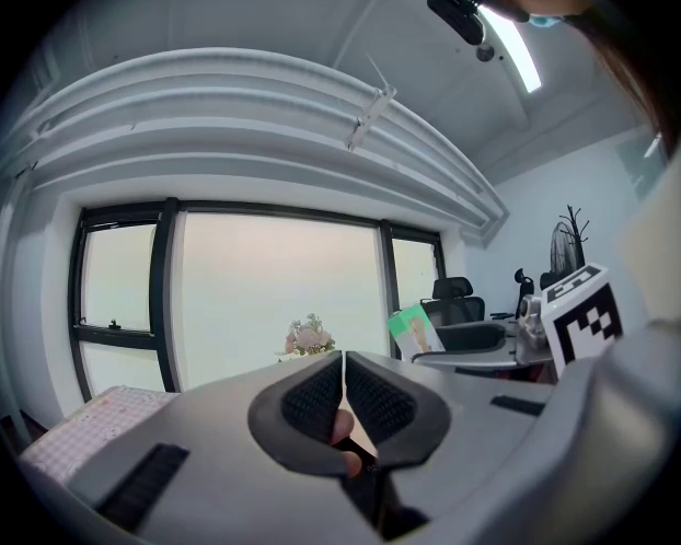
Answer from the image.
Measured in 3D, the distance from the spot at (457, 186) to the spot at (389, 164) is 738 mm.
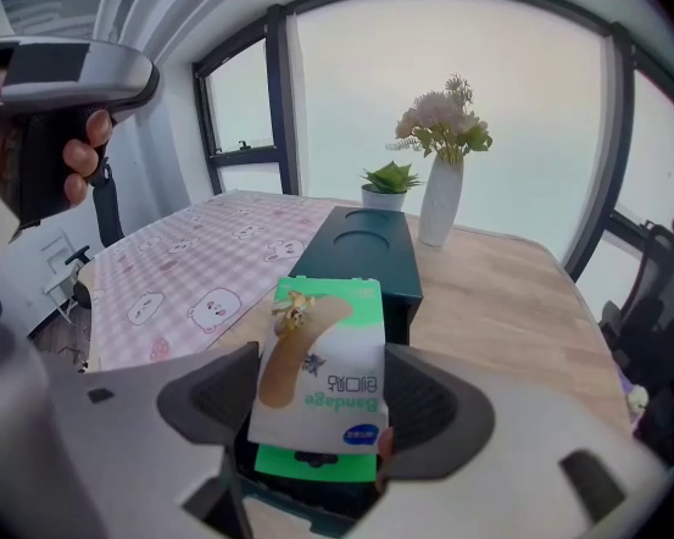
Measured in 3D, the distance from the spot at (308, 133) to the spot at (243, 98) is 606 mm.
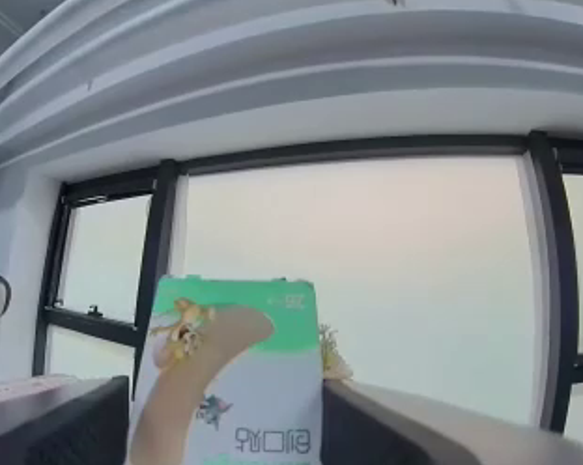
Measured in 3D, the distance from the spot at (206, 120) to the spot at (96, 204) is 1020 mm.
